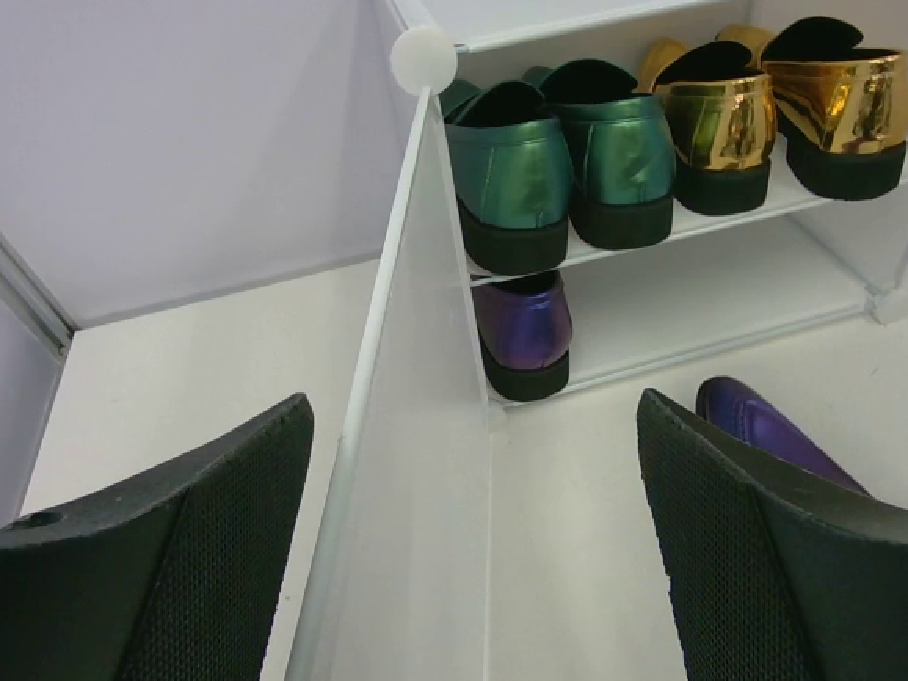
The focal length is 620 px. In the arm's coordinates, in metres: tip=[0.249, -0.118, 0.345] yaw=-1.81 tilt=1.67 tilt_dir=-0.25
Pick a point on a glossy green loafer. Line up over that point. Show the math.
Glossy green loafer: at (510, 163)
Where the gripper would land: below the picture
Error right in the picture: about 0.015 m
Error up in the picture: about 0.276 m
Picture right, in the arm's axes = (cos(yaw), sin(yaw)) = (cos(-1.81), sin(-1.81)) = (-0.237, -0.972)
Picture up, in the arm's axes = (-sin(yaw), cos(yaw)) = (0.972, -0.237)
Move = error right * picture right + error up * picture up = 0.015 * (-0.237, -0.972) + 0.276 * (0.972, -0.237) = (0.265, -0.080) m
Goal = tip + move = (0.249, -0.118) + (0.265, -0.080) = (0.514, -0.198) m
Distance to move = sqrt(0.265^2 + (-0.080)^2) = 0.277 m
Already lined up (within 0.02 m)? 0.277 >= 0.02, so no
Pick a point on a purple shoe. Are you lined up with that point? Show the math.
Purple shoe: at (524, 320)
Where the gripper would land: below the picture
Error right in the picture: about 0.018 m
Error up in the picture: about 0.266 m
Picture right, in the arm's axes = (cos(yaw), sin(yaw)) = (cos(-1.81), sin(-1.81)) = (-0.237, -0.972)
Picture up, in the arm's axes = (-sin(yaw), cos(yaw)) = (0.972, -0.237)
Move = error right * picture right + error up * picture up = 0.018 * (-0.237, -0.972) + 0.266 * (0.972, -0.237) = (0.254, -0.081) m
Goal = tip + move = (0.249, -0.118) + (0.254, -0.081) = (0.503, -0.199) m
Distance to move = sqrt(0.254^2 + (-0.081)^2) = 0.267 m
Lined up (within 0.02 m)? 0.267 >= 0.02, so no
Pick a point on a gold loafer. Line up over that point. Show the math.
Gold loafer: at (841, 93)
Where the gripper would land: below the picture
Error right in the picture: about 0.260 m
Error up in the picture: about 0.344 m
Picture right, in the arm's axes = (cos(yaw), sin(yaw)) = (cos(-1.81), sin(-1.81)) = (-0.237, -0.972)
Picture up, in the arm's axes = (-sin(yaw), cos(yaw)) = (0.972, -0.237)
Move = error right * picture right + error up * picture up = 0.260 * (-0.237, -0.972) + 0.344 * (0.972, -0.237) = (0.273, -0.334) m
Goal = tip + move = (0.249, -0.118) + (0.273, -0.334) = (0.522, -0.452) m
Distance to move = sqrt(0.273^2 + (-0.334)^2) = 0.431 m
Already lined up (within 0.02 m)? 0.431 >= 0.02, so no
